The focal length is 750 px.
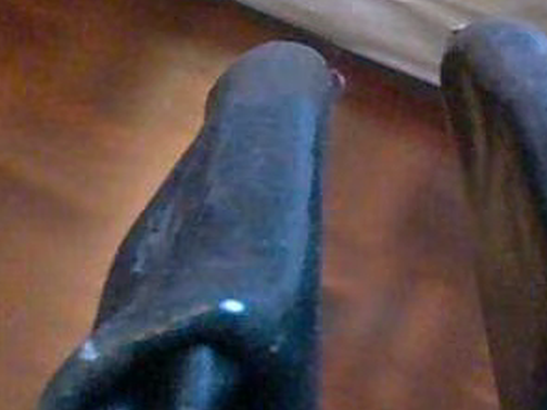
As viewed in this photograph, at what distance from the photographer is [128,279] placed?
6.4cm

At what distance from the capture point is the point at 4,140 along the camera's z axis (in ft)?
2.800

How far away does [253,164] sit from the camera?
66mm

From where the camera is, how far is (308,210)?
0.064 meters

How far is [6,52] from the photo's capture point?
0.847 m

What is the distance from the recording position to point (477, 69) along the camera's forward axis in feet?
0.266

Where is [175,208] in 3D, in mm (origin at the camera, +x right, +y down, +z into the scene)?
(-8, 0, 66)

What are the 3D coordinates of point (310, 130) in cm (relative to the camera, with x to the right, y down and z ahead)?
(0.4, -0.7, 7.1)

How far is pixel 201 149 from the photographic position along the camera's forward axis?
2.78 inches

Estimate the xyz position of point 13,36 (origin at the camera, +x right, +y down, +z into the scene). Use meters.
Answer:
(-0.281, -0.186, 0.843)

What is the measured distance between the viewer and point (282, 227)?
6.2 centimetres

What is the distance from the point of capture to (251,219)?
62mm
